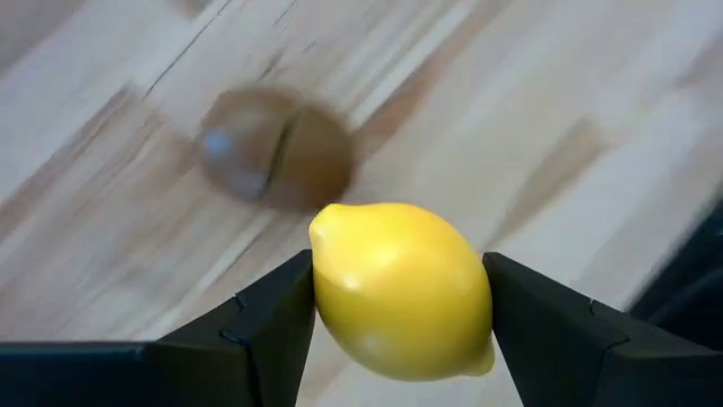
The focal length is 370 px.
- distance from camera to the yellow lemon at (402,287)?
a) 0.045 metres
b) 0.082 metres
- b
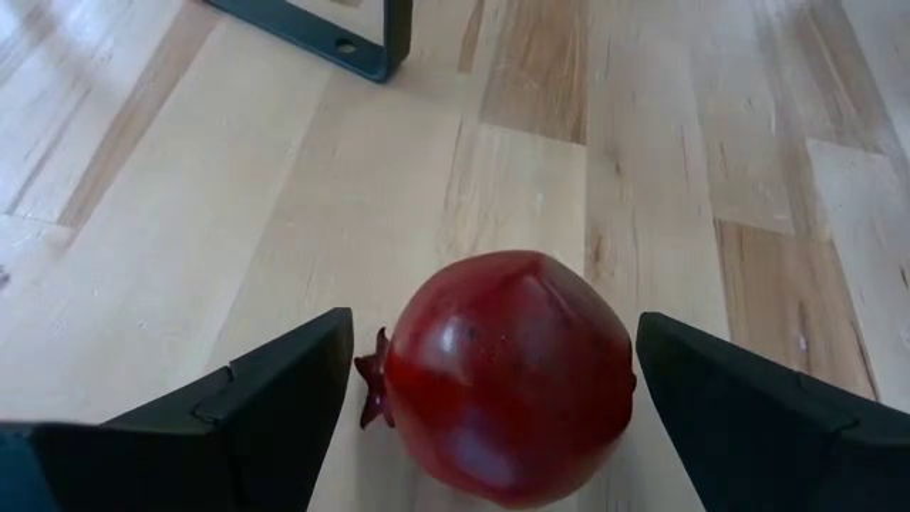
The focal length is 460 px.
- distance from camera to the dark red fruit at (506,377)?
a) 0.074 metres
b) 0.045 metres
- a
